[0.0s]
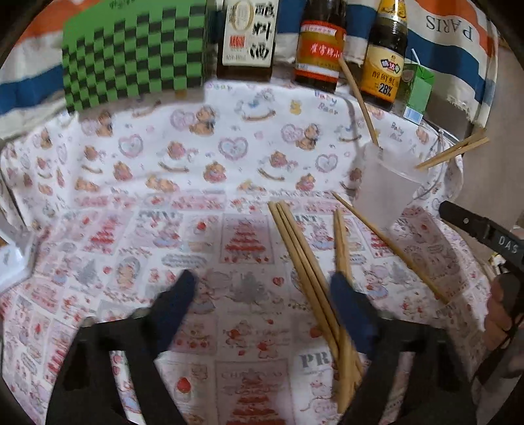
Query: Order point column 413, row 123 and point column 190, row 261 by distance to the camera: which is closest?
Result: point column 190, row 261
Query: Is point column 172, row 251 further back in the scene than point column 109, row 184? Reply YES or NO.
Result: NO.
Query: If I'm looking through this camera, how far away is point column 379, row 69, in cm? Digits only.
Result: 18.8
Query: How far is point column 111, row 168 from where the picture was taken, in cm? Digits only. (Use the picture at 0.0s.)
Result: 21.4
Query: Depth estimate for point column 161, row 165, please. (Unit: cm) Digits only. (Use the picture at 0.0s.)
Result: 23.2
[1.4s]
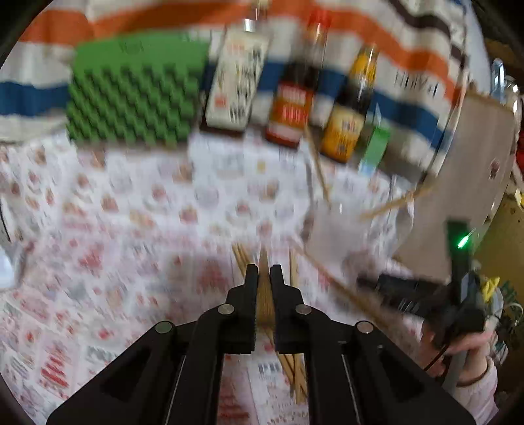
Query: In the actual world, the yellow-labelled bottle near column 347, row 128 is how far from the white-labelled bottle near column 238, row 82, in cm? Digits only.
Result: 19.1
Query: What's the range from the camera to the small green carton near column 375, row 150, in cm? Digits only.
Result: 32.8
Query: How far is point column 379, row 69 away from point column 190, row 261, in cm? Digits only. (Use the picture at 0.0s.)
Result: 34.7
